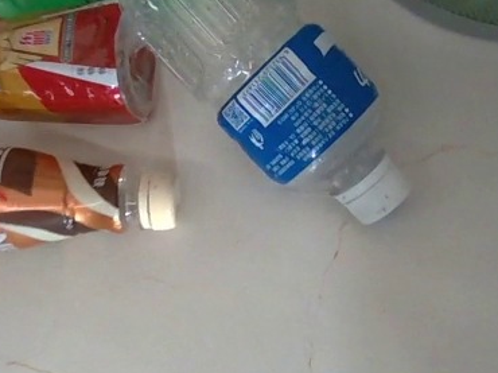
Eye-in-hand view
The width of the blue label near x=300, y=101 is 6.0 centimeters.
